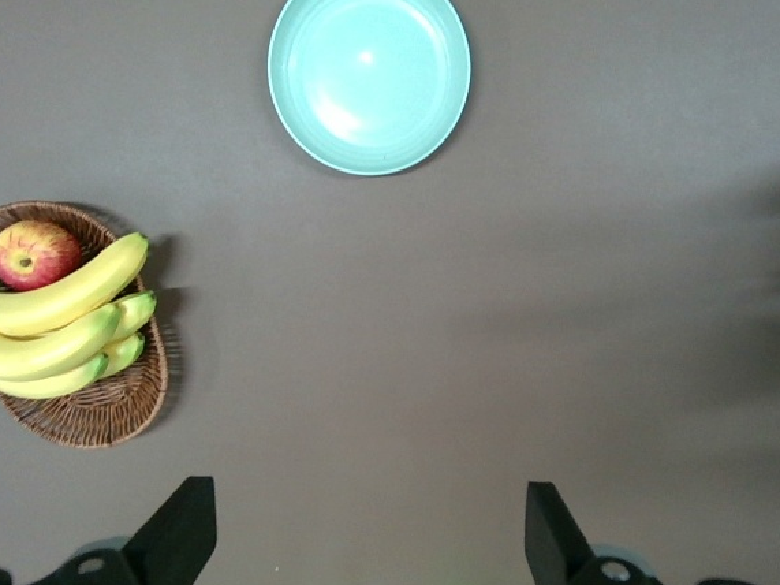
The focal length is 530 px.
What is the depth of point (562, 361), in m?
0.607
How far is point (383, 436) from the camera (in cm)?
62.9
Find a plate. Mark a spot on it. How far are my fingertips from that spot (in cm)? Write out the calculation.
Where the fingertips would meet: at (371, 512), depth: about 16.4 cm
Plate: at (368, 63), depth: about 53.1 cm
Forward = object depth - fingertip depth = 53.1 - 16.4 = 36.7 cm
Right of the fingertips: about -2.6 cm
Down from the fingertips: about -31.3 cm
Distance = sqrt(forward^2 + right^2 + down^2) = sqrt(36.7^2 + (-2.6)^2 + (-31.3)^2) = 48.3 cm
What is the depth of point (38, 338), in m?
0.522
